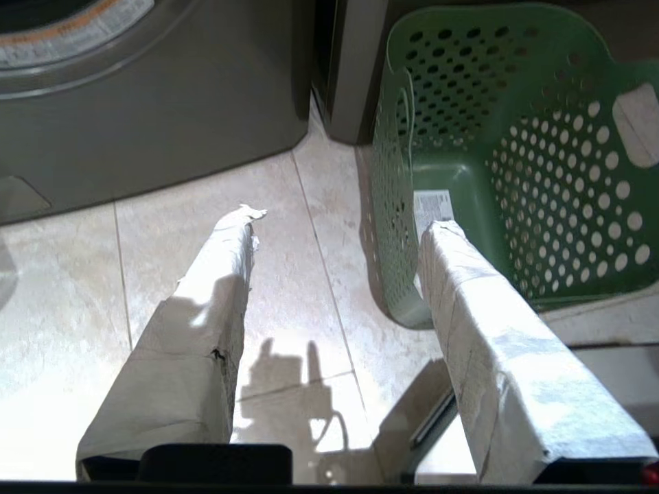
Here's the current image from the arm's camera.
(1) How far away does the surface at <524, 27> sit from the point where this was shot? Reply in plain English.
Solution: About 607 mm.
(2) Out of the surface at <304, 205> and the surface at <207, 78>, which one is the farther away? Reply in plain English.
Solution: The farther one is the surface at <304, 205>.
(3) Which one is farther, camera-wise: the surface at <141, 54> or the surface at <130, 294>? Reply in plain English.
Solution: I'd go with the surface at <130, 294>.
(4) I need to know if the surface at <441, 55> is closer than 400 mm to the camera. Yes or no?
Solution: No.
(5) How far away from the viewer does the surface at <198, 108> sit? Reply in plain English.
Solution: The depth is 626 mm.
